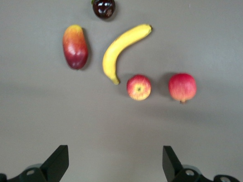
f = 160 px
### Compute the depth of the apple @ <138, 87> in camera coordinates. Measure in centimeters. Leave out the unit.
43.4

### how far away is the surface at <140, 80> from the camera in this shot
Measure in centimeters. Leave out the unit.
43.3

### For this image, determine the depth of the banana @ <116, 49>. Measure in centimeters. Leave out the unit.
44.2

